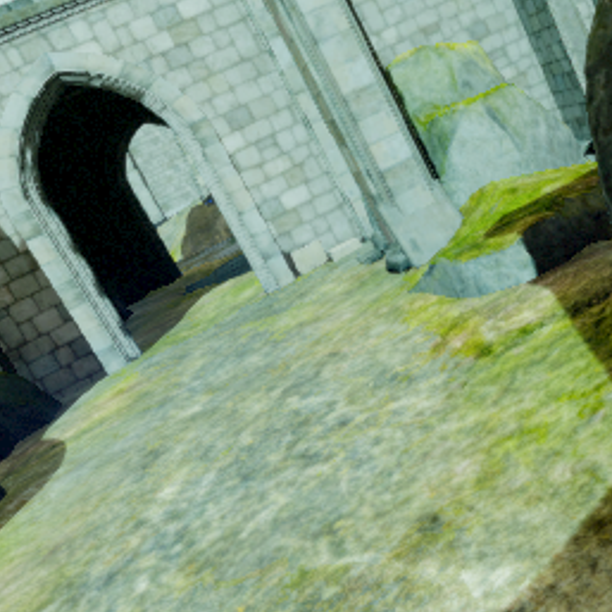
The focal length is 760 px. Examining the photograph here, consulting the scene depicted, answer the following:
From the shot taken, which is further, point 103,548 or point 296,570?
point 103,548

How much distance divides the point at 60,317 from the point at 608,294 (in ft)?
34.4

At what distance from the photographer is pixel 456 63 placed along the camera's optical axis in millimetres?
11338

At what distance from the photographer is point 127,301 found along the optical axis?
24.6 m

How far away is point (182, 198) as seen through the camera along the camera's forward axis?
50.0m

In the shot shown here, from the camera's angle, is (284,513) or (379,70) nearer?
(284,513)

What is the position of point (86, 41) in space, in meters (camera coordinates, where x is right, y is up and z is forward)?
(-3.44, 4.41, 13.42)

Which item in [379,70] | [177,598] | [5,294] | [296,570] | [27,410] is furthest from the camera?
[5,294]

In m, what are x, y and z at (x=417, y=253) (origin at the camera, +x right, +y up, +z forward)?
(1.50, 0.69, 9.80)

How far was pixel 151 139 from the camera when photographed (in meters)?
49.6

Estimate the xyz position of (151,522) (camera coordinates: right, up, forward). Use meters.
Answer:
(-1.12, -1.68, 6.61)

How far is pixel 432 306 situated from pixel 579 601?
5.17 m

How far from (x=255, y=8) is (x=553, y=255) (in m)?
8.19

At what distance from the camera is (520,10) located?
48.8ft

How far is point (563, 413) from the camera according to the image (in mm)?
4521

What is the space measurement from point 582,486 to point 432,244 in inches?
248

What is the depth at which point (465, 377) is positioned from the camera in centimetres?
585

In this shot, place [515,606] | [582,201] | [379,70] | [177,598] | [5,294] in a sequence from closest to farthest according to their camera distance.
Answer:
[515,606] → [177,598] → [582,201] → [379,70] → [5,294]

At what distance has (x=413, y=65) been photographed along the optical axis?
1156cm

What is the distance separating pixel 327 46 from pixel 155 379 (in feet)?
17.6

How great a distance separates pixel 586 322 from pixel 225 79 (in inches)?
383

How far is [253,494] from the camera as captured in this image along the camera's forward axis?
601cm

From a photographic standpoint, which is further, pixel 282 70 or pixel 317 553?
pixel 282 70
